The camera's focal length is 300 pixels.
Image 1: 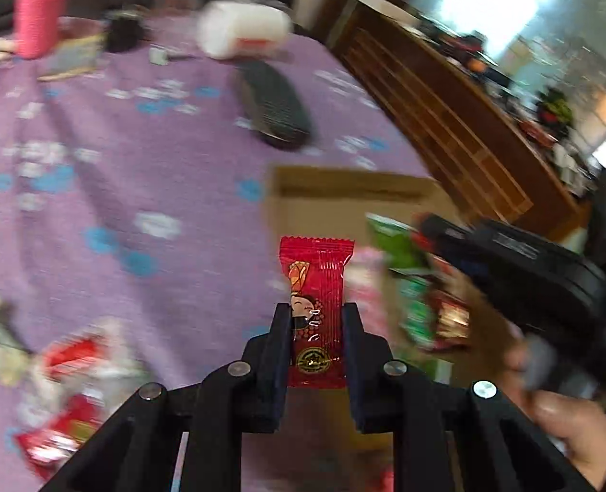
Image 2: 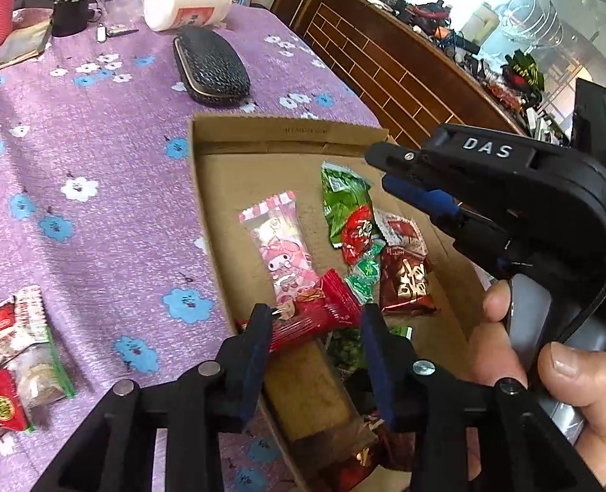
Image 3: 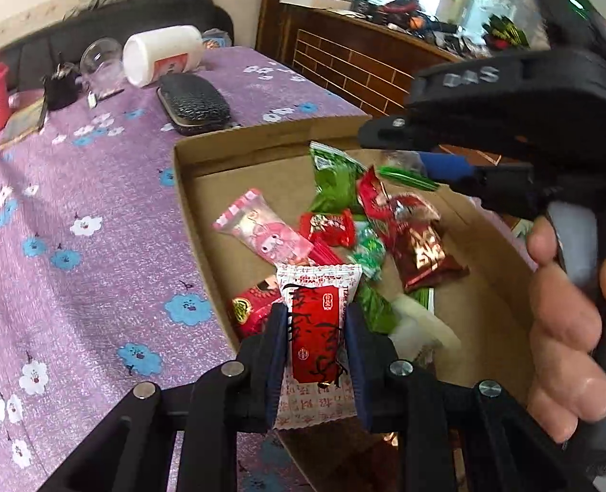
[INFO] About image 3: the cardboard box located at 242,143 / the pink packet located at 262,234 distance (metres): 0.10
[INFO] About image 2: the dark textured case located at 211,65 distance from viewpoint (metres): 0.23
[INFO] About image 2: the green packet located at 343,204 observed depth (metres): 0.22
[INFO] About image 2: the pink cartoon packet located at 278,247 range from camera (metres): 0.18
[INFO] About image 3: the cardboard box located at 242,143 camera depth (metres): 0.24
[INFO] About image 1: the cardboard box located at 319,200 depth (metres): 0.27
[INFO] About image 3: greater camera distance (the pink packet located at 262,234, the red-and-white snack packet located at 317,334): pink packet
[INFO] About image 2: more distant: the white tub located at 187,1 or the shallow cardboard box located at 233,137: white tub
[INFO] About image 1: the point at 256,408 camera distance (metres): 0.07
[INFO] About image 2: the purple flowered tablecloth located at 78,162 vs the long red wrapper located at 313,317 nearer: long red wrapper
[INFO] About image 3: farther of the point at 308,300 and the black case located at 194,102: black case located at 194,102
